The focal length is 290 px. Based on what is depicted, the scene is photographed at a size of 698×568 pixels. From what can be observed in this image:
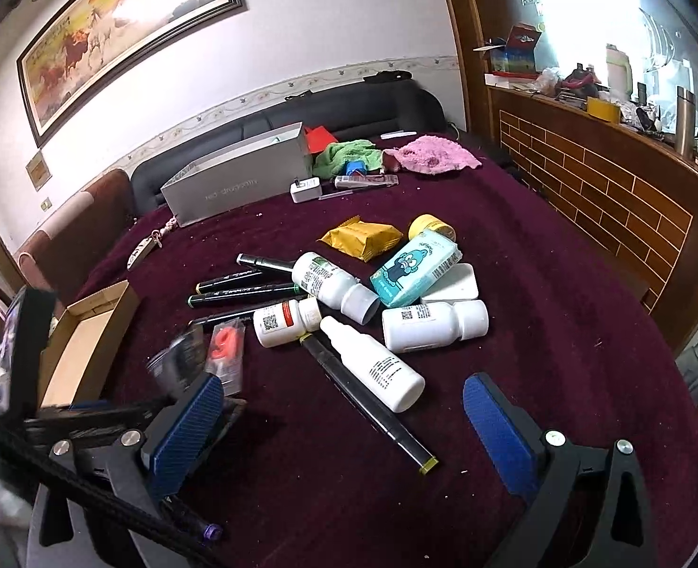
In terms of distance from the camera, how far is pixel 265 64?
4.128 feet

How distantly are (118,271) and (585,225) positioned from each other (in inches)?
49.05

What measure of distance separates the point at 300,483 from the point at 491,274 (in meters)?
0.24

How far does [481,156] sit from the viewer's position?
1.516 feet

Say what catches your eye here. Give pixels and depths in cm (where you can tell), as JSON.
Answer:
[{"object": "dark maroon cloth", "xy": [546, 286], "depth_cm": 22.7}, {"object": "yellow snack packet", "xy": [364, 240], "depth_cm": 30.1}, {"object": "cluttered wooden counter", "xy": [592, 163]}, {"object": "white charger", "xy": [303, 188], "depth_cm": 44.8}, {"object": "grey box", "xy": [242, 177], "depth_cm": 46.7}, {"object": "blue tissue pack", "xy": [415, 270], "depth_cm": 23.1}]

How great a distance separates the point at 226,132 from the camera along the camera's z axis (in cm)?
130.8

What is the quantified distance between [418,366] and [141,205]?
179.6cm

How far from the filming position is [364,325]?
0.25 metres

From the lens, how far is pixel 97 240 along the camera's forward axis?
1160 mm

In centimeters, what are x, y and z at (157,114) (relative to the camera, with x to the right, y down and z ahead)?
(-117.5, -107.2, 129.5)

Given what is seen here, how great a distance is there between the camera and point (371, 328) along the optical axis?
9.56 inches

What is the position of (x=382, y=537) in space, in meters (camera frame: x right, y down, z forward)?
(0.021, 0.145, 0.120)

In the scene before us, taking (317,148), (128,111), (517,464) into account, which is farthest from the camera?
(128,111)

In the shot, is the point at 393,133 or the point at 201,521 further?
the point at 393,133

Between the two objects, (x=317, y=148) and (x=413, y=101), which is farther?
(x=413, y=101)

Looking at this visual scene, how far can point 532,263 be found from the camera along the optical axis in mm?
252

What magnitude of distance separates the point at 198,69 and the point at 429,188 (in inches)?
66.60

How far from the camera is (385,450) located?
0.16 m
